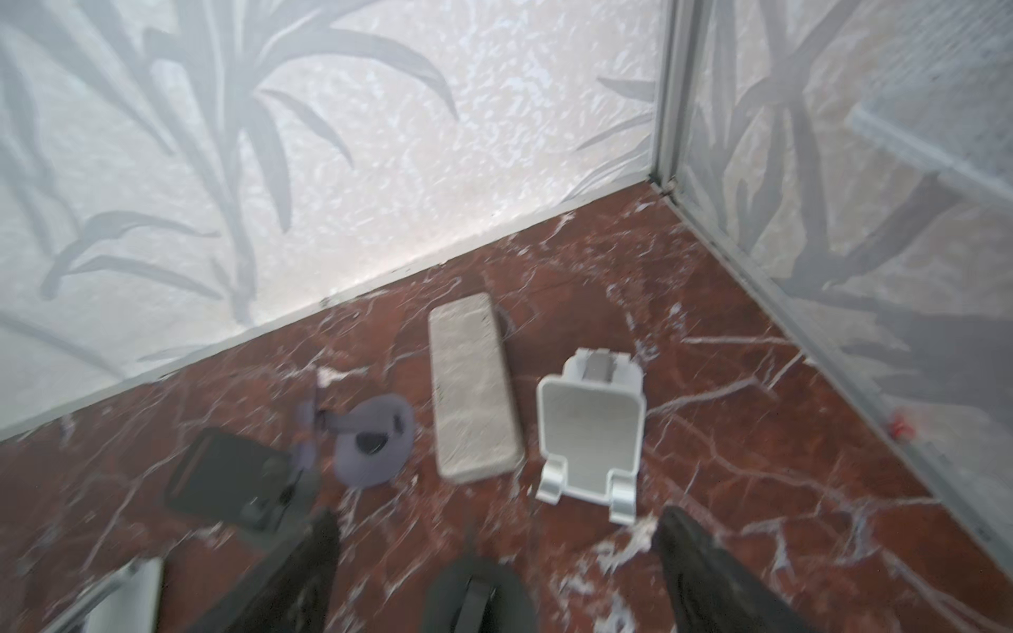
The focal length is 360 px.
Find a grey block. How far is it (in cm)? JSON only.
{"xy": [480, 447], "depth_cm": 28.0}
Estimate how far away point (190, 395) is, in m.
0.44
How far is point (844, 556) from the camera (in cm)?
22.0
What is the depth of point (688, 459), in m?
0.27
